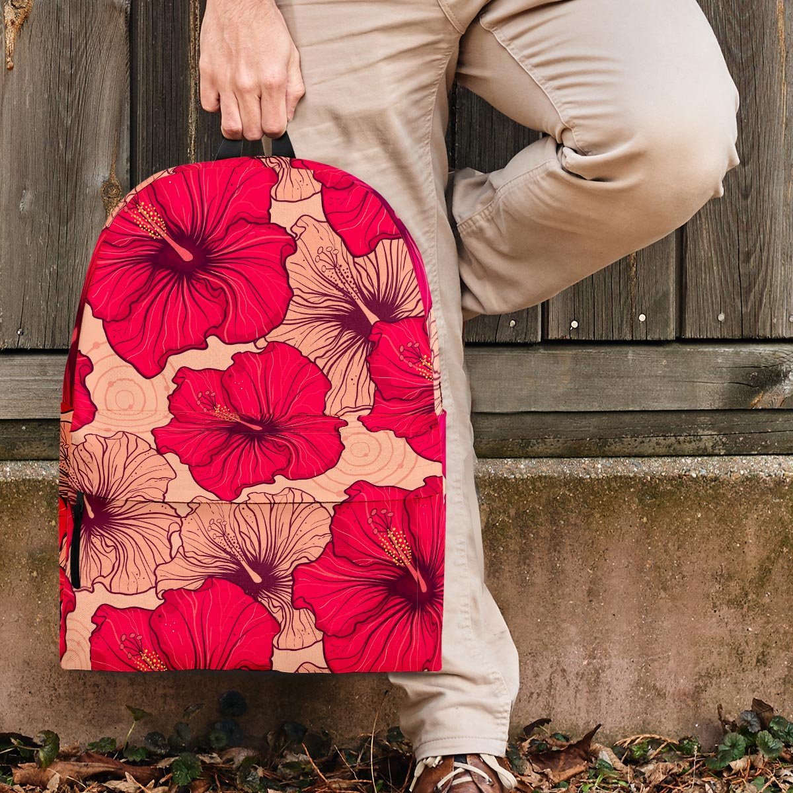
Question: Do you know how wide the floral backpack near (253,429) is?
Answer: 32.2 cm.

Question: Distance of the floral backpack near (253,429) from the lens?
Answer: 102.3 cm.

